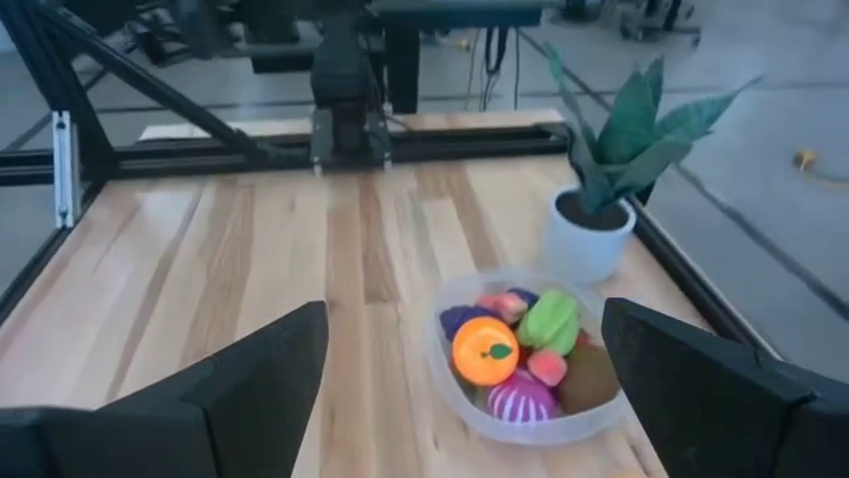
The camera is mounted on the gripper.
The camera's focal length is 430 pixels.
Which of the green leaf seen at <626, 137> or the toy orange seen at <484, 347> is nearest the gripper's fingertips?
It would be the toy orange.
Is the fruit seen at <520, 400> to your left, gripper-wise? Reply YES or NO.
NO
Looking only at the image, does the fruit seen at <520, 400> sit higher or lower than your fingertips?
In the image, the fruit seen at <520, 400> appears lower than the fingertips.
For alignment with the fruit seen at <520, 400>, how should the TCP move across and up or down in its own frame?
The gripper should go 6.0 cm right and 17.0 cm down.
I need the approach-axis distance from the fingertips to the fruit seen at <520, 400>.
16.7 cm.
